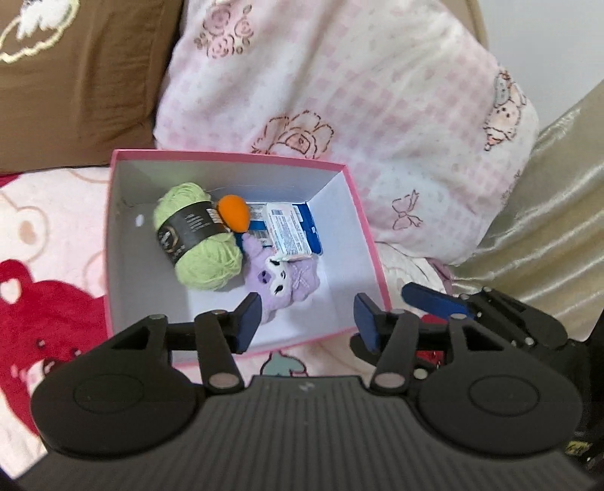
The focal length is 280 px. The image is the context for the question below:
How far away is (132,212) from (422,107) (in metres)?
0.400

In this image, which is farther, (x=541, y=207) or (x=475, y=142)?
(x=541, y=207)

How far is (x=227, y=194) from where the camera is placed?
1.138 ft

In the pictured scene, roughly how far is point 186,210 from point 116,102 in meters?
0.163

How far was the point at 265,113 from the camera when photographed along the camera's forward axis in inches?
12.34

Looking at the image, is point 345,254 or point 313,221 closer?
point 345,254

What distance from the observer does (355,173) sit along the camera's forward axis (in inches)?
15.30

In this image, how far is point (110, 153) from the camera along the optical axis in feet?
0.934

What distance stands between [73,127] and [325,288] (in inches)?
15.66

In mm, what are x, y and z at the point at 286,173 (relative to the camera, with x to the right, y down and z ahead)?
(-23, -74, 344)

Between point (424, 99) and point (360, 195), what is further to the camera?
point (360, 195)

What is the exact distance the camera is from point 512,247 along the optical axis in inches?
26.75

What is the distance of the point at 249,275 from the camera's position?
1.059 feet

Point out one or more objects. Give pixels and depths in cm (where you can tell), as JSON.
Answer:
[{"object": "pink checked pillow", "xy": [359, 94], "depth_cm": 31.5}, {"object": "brown pillow", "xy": [76, 83]}, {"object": "green yarn ball", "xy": [199, 237], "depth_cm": 26.6}, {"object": "orange ball", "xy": [234, 213], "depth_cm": 31.8}, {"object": "purple plush toy", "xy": [281, 281], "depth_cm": 32.9}, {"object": "pink box", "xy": [358, 213], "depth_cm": 34.7}]

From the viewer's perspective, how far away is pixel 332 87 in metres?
0.307

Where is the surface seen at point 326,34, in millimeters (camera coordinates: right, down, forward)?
(23, -220, 257)

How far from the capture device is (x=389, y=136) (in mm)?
363

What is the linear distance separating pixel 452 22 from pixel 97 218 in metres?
0.525
